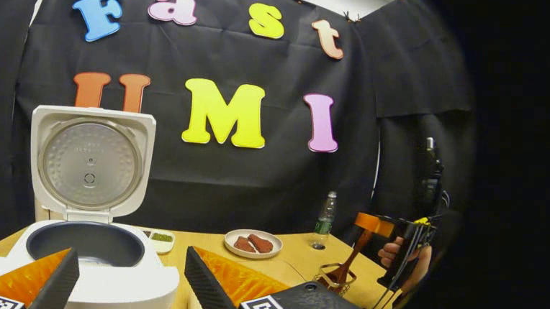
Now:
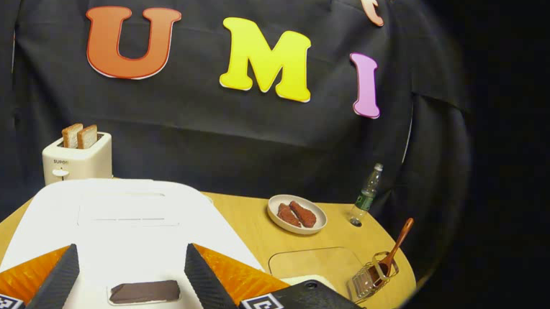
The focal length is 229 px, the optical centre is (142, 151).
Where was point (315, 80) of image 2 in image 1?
[270, 126]
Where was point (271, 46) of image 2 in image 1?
[226, 101]
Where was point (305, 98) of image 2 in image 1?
[260, 144]
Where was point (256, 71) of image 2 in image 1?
[213, 126]
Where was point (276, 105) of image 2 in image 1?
[233, 153]
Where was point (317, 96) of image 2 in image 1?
[271, 141]
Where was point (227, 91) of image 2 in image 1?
[189, 145]
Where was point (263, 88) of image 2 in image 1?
[220, 139]
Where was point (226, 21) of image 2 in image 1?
[188, 83]
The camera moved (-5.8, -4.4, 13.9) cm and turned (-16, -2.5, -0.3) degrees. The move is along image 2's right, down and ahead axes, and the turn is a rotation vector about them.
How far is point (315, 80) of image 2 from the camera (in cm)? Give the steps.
In image 1: (270, 126)
Lens distortion: too large to triangulate
Depth: about 60.8 cm
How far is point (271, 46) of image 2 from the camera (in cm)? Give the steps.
In image 1: (226, 101)
Lens distortion: too large to triangulate
Depth: about 61.6 cm
